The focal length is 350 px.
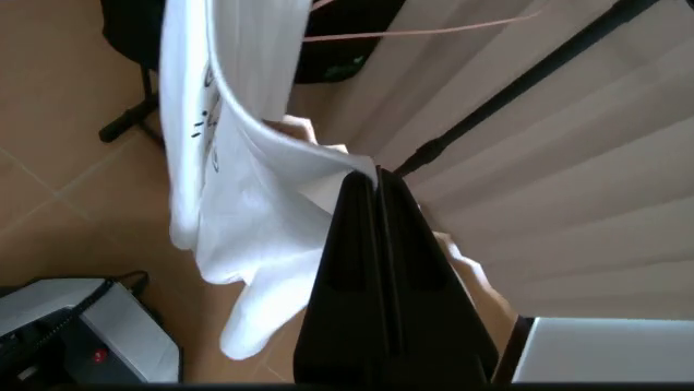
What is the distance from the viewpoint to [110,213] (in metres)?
1.13

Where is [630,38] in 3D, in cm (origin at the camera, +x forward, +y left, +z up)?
(66.5, -54.0, 29.9)

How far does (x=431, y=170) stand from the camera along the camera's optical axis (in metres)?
1.26

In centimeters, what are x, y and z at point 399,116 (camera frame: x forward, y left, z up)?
(115.5, -17.4, 25.8)

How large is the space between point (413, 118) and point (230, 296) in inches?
32.99

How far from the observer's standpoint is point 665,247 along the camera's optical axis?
36.10 inches

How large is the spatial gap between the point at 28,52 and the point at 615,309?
7.175 feet

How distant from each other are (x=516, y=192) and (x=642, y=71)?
473 millimetres

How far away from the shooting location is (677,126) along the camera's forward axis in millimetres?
710

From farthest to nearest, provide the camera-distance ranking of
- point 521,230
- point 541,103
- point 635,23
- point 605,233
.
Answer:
point 521,230 > point 605,233 > point 541,103 > point 635,23

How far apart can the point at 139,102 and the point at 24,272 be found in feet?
2.13

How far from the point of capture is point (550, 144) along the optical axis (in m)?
0.92

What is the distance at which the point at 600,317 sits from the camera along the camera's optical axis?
4.166 ft

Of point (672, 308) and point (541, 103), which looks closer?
point (541, 103)

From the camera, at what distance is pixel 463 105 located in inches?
40.14

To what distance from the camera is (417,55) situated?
1011mm

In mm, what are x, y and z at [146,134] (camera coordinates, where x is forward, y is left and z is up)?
(1253, 714, 217)

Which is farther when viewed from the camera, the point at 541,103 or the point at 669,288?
the point at 669,288

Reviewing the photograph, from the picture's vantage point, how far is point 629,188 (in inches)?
33.93

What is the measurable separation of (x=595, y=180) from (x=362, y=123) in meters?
0.78

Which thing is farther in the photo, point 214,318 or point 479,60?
point 214,318

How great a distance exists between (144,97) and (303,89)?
58.8cm

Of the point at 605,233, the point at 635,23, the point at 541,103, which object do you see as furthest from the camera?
the point at 605,233
